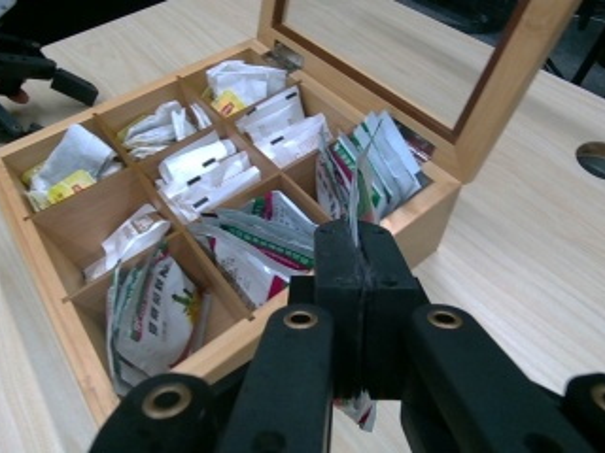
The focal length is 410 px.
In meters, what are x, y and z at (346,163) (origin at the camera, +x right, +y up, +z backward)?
(0.028, 0.040, -0.259)

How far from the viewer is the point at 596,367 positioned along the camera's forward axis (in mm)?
252

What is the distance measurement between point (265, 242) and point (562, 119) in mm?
337

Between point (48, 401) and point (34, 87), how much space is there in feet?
1.185

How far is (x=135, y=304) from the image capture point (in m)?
0.205

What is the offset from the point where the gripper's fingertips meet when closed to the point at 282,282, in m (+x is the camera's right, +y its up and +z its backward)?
(-0.022, -0.024, -0.110)

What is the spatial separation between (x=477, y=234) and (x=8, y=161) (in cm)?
34.5

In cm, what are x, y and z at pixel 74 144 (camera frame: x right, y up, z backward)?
(-15.8, 5.7, -28.7)

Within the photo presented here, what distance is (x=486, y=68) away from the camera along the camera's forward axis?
22.3cm

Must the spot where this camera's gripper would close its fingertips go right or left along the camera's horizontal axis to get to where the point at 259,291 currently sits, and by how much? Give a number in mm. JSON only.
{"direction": "left", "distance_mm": 36}

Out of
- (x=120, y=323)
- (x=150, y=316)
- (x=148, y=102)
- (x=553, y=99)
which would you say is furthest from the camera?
(x=553, y=99)

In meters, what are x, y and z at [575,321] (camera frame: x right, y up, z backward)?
(0.184, -0.064, -0.270)

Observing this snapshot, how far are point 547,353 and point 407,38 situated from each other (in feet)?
0.786

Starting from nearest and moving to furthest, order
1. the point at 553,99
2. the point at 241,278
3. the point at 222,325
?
the point at 241,278 → the point at 222,325 → the point at 553,99

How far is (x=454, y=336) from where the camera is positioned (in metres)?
0.065

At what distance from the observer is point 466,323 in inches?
2.69

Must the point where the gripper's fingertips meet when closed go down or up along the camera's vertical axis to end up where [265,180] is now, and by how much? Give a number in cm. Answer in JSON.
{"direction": "up", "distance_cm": 3.5}

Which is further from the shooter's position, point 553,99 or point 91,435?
point 553,99

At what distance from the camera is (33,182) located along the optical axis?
0.978ft

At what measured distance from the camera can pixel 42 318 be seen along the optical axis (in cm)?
29.1

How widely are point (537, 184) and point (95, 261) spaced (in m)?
0.359

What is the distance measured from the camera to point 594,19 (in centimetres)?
163.1

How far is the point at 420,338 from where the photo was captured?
67mm

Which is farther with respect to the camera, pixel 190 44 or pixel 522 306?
pixel 190 44

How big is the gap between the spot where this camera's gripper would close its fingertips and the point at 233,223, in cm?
13.1

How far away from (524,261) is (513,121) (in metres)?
0.164

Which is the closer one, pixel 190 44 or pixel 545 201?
pixel 545 201
